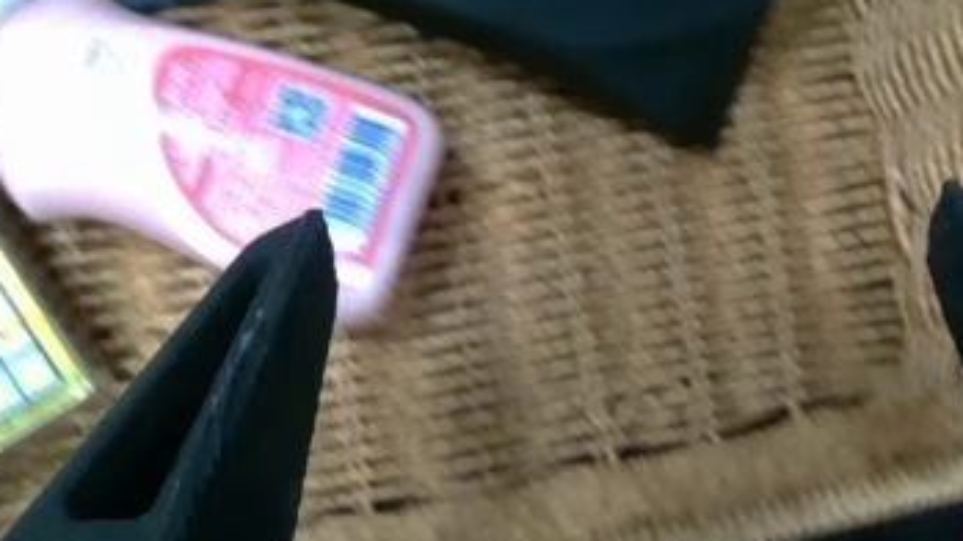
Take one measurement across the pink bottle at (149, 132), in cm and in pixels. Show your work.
True size ≈ 4.4 cm
Opposite edges: (119, 221), (185, 28)
Apparent size = √((185 − 119)² + (221 − 28)²) = 204 px
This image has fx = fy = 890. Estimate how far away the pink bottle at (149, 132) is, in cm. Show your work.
Distance = focal length × true size ÷ apparent size = 890 × 4.4 ÷ 204 = 19.2 cm
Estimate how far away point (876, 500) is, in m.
0.18
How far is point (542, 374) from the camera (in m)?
0.23
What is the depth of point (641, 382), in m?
0.23
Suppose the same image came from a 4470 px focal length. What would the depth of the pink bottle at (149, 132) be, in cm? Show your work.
Distance = focal length × true size ÷ apparent size = 4470 × 4.4 ÷ 204 = 96.4 cm
